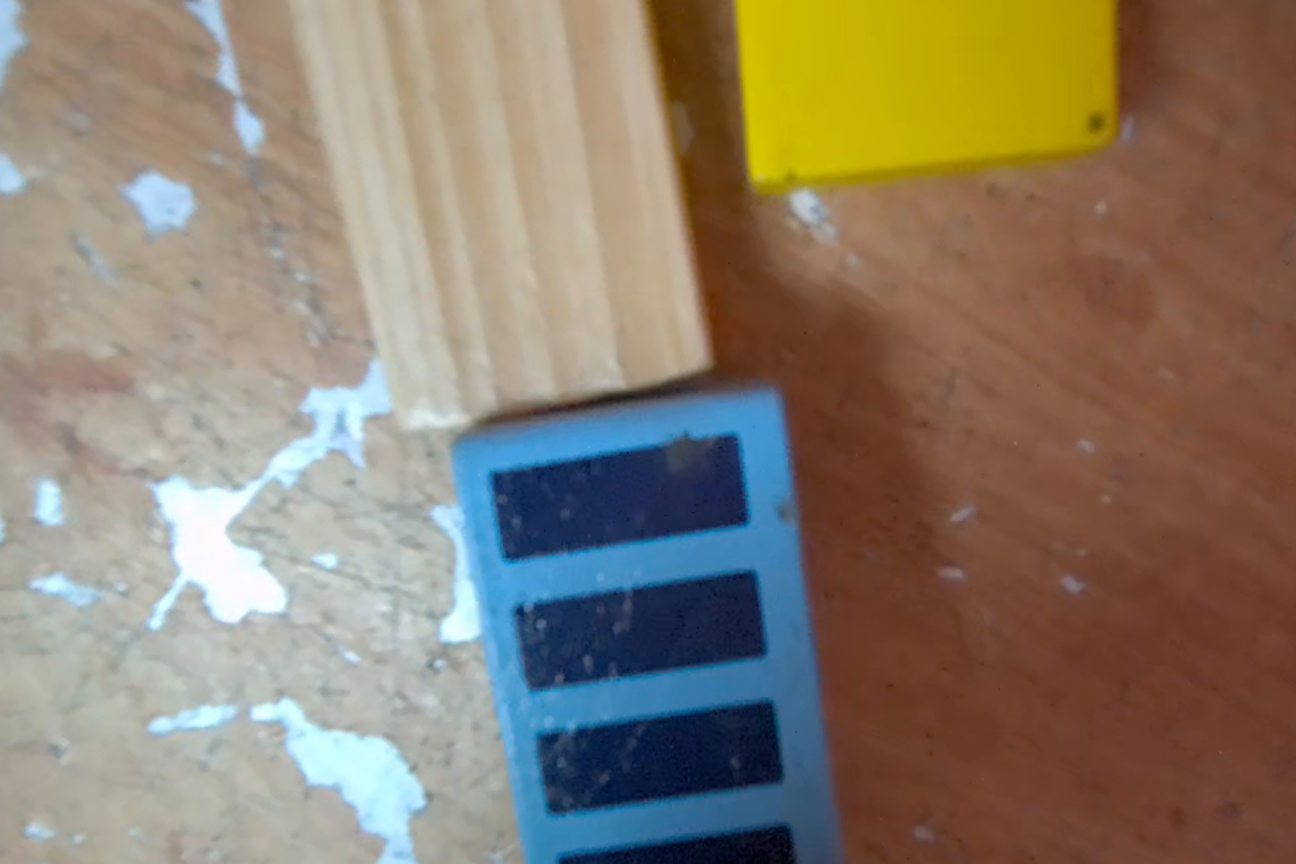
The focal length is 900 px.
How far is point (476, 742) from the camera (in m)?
0.102
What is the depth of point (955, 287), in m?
0.092
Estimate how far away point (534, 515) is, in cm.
8.2
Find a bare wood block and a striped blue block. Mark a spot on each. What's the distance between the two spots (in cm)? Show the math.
Bare wood block: at (483, 55), depth: about 7.8 cm
Striped blue block: at (648, 719), depth: about 8.4 cm
Difference across the image: about 5.7 cm
Depth difference = 8.4 - 7.8 = 0.6 cm
Straight-line distance = sqrt(difference across the image^2 + depth difference^2) = sqrt(5.7^2 + 0.6^2) = 5.7 cm
